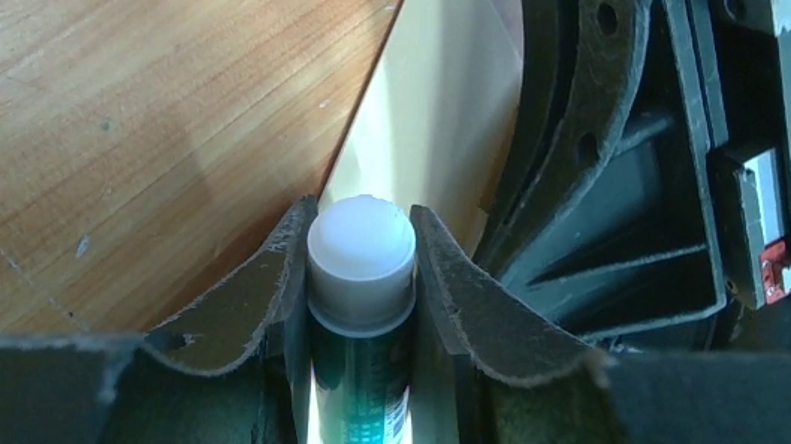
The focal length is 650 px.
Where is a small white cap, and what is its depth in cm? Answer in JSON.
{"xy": [361, 239], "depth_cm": 10.5}
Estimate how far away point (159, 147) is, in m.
0.11
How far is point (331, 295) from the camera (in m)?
0.10
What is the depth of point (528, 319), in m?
0.09
